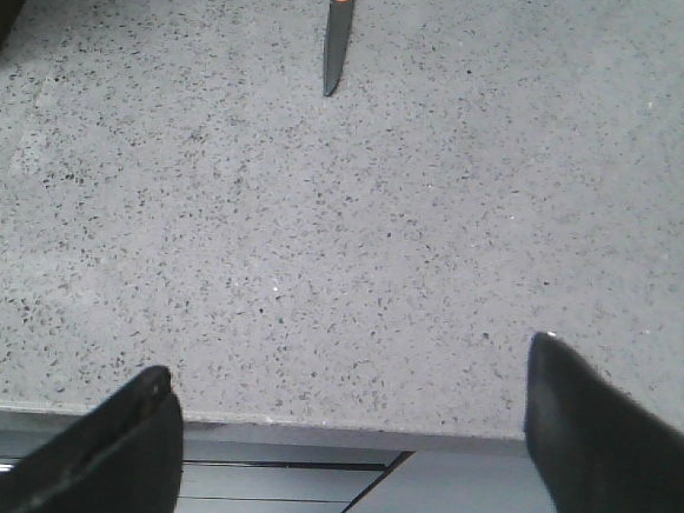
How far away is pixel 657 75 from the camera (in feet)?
1.230

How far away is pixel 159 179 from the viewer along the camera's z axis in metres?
0.290

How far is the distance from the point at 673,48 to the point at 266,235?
0.312 m

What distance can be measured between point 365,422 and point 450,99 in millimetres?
198

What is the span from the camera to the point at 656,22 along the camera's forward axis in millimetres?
403

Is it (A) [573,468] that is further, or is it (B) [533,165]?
(B) [533,165]

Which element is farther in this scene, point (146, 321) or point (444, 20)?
point (444, 20)

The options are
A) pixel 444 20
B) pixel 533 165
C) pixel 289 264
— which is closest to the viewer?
pixel 289 264

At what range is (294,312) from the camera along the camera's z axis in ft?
0.867

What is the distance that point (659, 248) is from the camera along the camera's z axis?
307 mm

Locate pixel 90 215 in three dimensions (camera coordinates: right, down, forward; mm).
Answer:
(-119, -19, 275)

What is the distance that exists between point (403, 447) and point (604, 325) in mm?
114

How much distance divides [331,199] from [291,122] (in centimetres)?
5.4

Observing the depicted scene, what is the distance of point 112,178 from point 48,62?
0.086 meters

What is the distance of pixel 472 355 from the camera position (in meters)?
0.265

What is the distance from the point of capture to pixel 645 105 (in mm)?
360

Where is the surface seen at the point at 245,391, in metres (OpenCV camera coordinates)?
(-0.040, 0.056, 0.245)

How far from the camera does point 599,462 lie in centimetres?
8.8

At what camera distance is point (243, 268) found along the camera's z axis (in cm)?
27.2

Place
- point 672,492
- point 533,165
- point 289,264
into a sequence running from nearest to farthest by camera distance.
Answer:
point 672,492 → point 289,264 → point 533,165

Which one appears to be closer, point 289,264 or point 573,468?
point 573,468

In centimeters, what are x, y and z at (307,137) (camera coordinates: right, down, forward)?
(-1.9, -6.5, 31.5)

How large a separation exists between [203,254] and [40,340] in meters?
0.075
